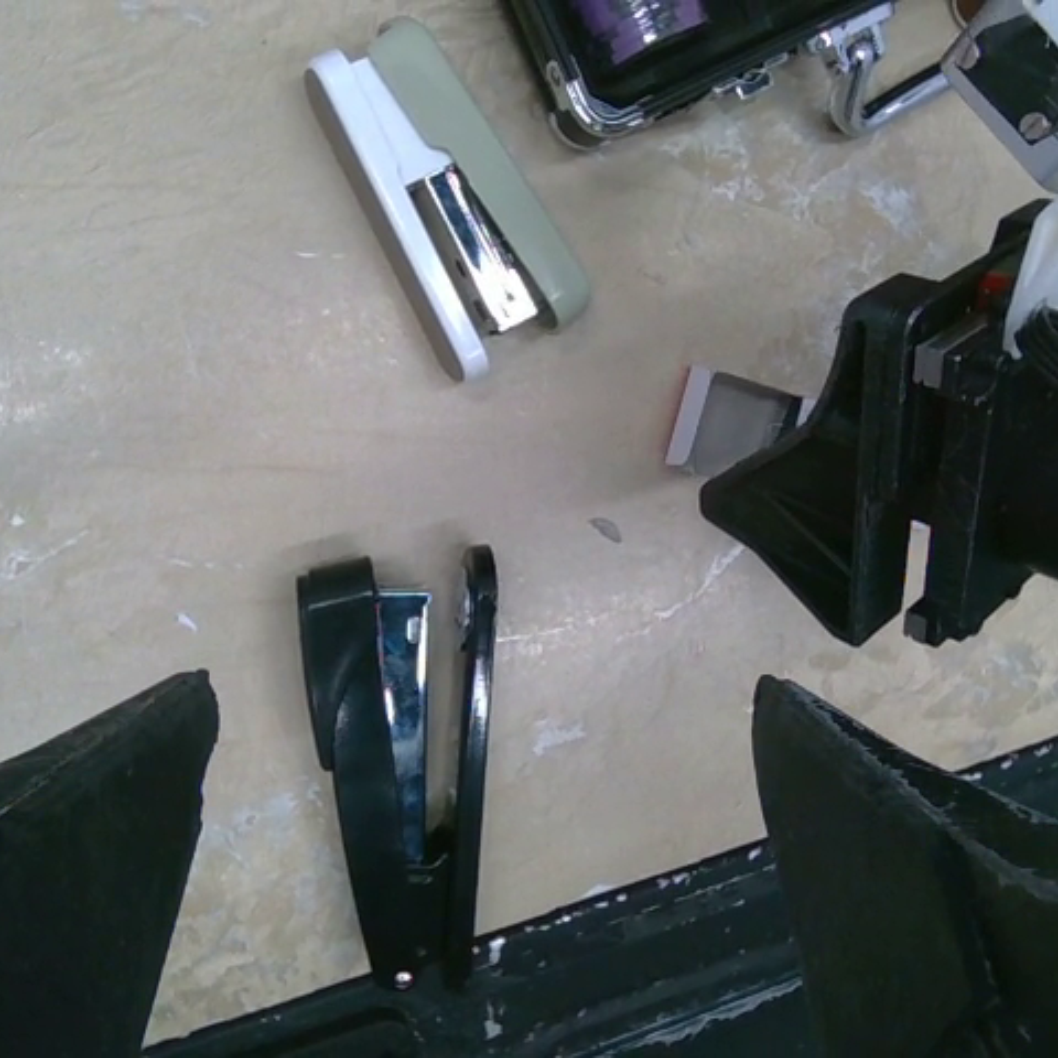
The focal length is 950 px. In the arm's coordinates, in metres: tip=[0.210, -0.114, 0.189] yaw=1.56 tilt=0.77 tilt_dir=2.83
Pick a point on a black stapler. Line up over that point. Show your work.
Black stapler: pixel (397, 774)
Spot straight below the gripper: (363, 559)
Gap right in the picture ~ 0.010 m
Gap up in the picture ~ -0.071 m
Picture right, in the arm's axes = (cos(yaw), sin(yaw)) = (cos(1.56), sin(1.56)) = (0.011, 1.000)
Picture up, in the arm's axes = (-sin(yaw), cos(yaw)) = (-1.000, 0.011)
Move = gap right * picture right + gap up * picture up = 0.010 * (0.011, 1.000) + (-0.071) * (-1.000, 0.011) = (0.071, 0.009) m
New position = tip + move = (0.210, -0.114) + (0.071, 0.009) = (0.281, -0.105) m
Distance to move = sqrt(0.071**2 + 0.009**2) = 0.072 m
Lined up before moving (within 0.02 m)? 0.072 >= 0.02, so no
